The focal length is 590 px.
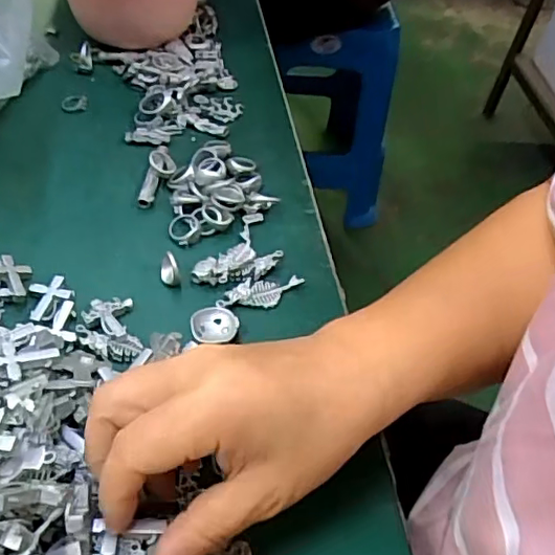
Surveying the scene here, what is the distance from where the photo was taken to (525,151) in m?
1.669

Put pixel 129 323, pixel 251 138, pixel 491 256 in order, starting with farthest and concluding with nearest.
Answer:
pixel 251 138, pixel 129 323, pixel 491 256

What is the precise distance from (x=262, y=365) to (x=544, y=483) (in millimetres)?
106

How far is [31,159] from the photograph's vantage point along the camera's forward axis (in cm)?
44.9

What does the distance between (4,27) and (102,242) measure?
0.494 ft

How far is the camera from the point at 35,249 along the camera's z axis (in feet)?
1.280

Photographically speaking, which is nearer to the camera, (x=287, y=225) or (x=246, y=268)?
(x=246, y=268)

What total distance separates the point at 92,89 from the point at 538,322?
407mm

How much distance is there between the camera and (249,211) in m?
0.417

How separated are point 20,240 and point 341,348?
24.7cm

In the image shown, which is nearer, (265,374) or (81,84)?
(265,374)

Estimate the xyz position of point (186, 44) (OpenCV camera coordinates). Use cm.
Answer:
(-8.5, -21.9, 54.5)

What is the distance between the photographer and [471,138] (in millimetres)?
1675

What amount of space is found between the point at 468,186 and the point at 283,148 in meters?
1.264

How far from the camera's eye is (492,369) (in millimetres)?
307

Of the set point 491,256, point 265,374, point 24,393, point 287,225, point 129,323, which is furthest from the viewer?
point 287,225

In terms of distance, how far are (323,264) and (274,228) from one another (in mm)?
44

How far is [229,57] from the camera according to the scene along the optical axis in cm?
54.6

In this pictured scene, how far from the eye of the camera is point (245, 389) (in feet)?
0.738

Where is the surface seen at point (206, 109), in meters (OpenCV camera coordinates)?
(-0.060, -0.142, 0.493)

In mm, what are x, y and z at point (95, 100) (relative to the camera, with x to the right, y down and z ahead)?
(-155, -151, 492)

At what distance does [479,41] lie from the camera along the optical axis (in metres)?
1.924
